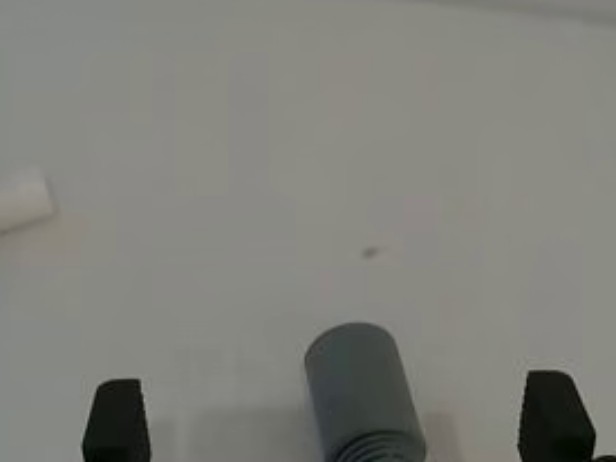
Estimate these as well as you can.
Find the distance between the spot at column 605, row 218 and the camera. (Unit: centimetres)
Its depth is about 28.2 centimetres.
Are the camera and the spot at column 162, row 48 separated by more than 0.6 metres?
Nope
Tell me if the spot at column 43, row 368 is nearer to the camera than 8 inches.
Nope
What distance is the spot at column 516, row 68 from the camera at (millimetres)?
Approximately 336 millimetres.
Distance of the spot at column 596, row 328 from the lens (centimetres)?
About 25.4 centimetres.
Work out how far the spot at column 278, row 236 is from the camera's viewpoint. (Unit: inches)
About 11.4 inches from the camera.
